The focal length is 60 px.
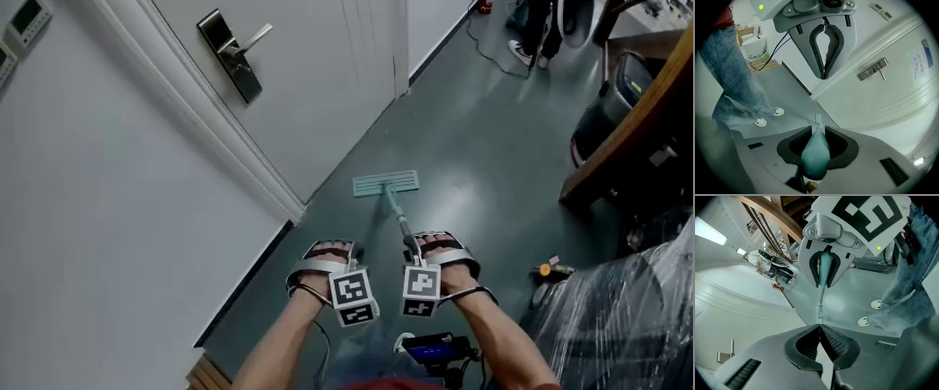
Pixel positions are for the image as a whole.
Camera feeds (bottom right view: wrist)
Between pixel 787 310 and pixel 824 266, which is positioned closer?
pixel 824 266

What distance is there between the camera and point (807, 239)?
7.8cm

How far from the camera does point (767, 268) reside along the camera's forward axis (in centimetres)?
152.5

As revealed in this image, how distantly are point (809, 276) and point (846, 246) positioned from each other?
0.090m

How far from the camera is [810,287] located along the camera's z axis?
5.230 ft

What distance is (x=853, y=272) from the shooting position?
1035 mm

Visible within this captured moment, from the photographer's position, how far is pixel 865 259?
0.689 meters

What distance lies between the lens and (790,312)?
1349 millimetres

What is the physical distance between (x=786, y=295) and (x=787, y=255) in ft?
7.076

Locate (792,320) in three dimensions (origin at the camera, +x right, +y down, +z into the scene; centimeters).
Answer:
(-47.2, 54.3, 110.7)

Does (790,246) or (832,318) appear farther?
(790,246)

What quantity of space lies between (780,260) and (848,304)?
7.227 ft

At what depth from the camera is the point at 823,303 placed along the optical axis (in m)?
1.187

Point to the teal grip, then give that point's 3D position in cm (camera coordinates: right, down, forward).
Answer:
(825, 268), at (1.8, -5.2, 12.7)

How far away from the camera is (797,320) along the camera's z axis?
48.12 inches

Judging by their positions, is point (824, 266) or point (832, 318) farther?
point (832, 318)

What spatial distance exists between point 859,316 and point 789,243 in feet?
7.635

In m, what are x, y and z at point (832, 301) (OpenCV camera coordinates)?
(0.280, 0.157, 1.099)
